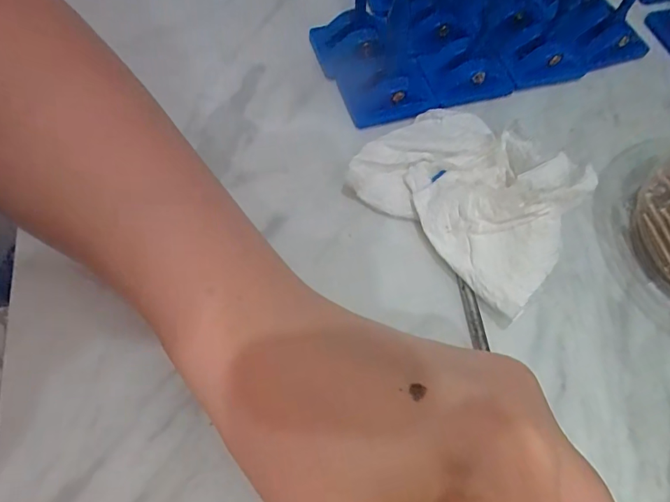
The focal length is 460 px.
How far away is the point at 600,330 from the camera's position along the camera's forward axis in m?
0.191

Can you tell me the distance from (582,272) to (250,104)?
0.571ft

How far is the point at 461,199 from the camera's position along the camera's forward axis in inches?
7.58

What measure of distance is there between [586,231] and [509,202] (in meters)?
0.051

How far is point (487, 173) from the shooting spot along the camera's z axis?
0.656 feet

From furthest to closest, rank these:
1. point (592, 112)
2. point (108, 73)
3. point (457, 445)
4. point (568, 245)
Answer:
point (592, 112), point (568, 245), point (108, 73), point (457, 445)

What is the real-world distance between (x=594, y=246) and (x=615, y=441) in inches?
3.24

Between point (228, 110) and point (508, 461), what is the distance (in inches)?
7.65

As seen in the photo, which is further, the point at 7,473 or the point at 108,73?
the point at 108,73

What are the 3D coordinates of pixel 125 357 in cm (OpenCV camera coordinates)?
(-8.0, 4.1, 17.4)

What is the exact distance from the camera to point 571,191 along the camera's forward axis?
0.581ft

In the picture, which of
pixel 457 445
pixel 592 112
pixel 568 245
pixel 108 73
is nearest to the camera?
pixel 457 445

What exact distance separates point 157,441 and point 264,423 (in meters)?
0.070

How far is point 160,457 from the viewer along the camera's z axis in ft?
0.531

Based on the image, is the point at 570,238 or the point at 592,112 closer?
the point at 570,238

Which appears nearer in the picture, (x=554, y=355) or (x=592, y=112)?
(x=554, y=355)

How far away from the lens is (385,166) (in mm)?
206

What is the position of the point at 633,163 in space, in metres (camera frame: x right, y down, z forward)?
(0.149, -0.044, 0.228)

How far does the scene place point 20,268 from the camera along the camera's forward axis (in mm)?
184

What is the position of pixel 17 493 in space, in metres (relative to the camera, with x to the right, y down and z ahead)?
(-0.107, 0.081, 0.153)

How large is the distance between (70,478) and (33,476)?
1.2 cm

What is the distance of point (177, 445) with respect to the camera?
6.46 inches

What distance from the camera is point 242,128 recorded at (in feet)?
0.729
